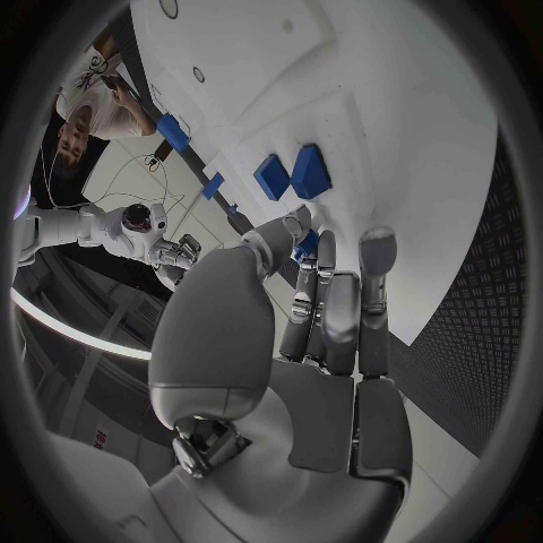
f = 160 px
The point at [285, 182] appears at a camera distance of 102 mm.
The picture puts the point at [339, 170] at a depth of 65 mm.
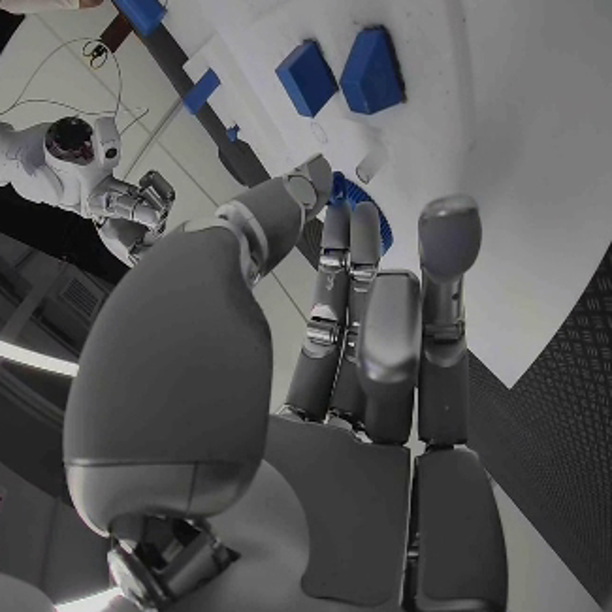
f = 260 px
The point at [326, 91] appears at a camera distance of 94 mm.
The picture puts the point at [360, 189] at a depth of 170 mm.
